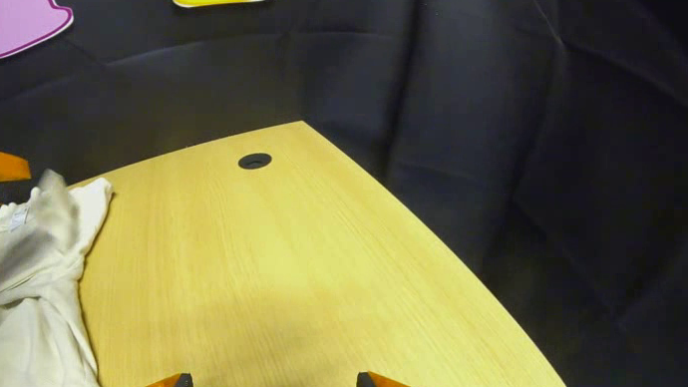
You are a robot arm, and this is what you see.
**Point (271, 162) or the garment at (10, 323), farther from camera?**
point (271, 162)

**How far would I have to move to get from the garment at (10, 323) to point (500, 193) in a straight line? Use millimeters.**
827mm

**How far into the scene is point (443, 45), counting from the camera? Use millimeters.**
524mm

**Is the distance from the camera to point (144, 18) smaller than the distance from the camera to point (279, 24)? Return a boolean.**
true

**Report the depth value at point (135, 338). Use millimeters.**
218mm

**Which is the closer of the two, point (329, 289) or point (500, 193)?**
point (329, 289)

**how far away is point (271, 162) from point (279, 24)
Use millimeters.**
286mm

